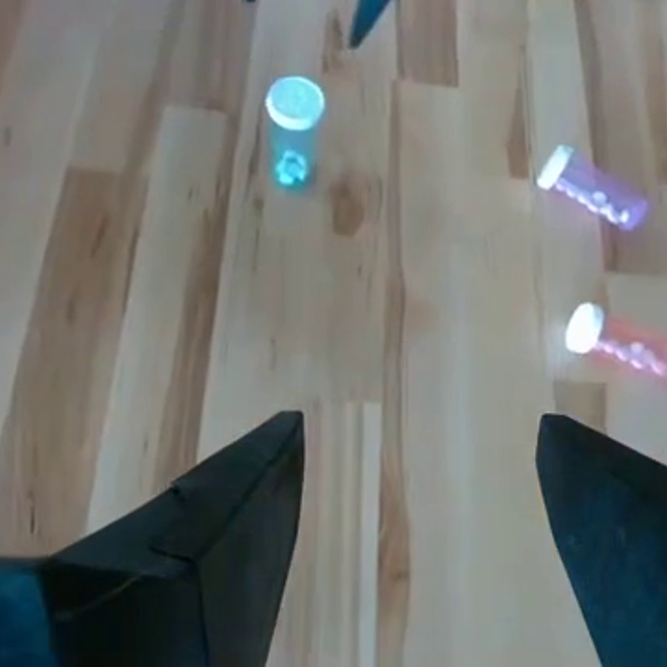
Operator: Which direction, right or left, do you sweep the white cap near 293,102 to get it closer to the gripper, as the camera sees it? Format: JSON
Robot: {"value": "right"}
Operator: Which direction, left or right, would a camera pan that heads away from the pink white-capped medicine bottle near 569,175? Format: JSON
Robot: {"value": "left"}
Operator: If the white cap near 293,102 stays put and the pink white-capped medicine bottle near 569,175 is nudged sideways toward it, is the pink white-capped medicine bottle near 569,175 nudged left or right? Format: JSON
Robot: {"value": "left"}
